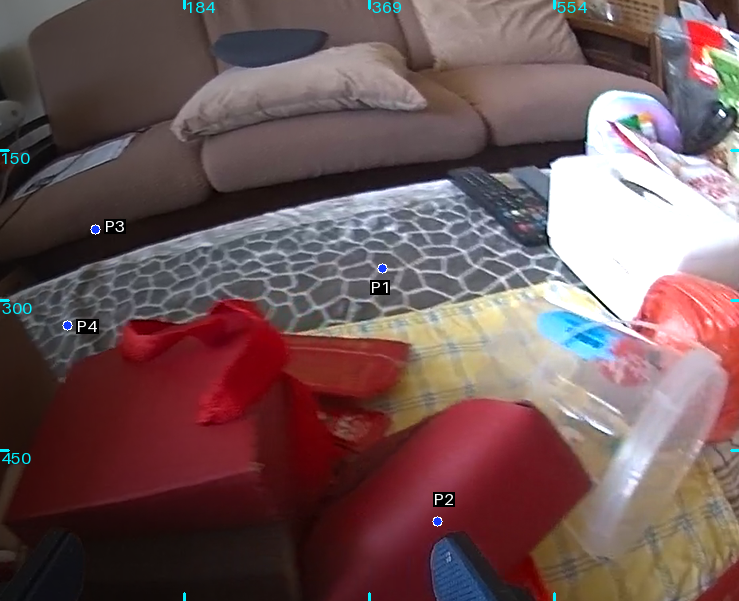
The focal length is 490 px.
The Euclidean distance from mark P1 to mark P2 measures 0.335 metres.
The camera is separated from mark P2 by 0.169 metres.
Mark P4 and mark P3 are 0.644 metres apart.
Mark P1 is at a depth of 0.484 metres.
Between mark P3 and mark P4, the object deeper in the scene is mark P3.
